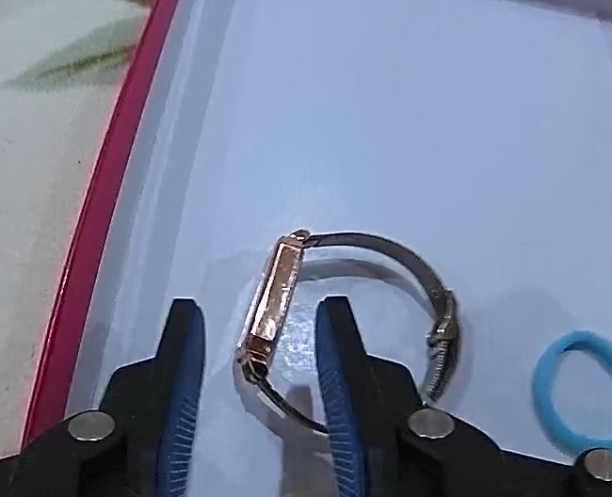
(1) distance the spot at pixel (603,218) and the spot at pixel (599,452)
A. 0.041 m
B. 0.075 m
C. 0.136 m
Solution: C
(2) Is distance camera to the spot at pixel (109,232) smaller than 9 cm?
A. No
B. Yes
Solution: A
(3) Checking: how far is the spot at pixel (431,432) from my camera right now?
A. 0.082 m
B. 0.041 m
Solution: A
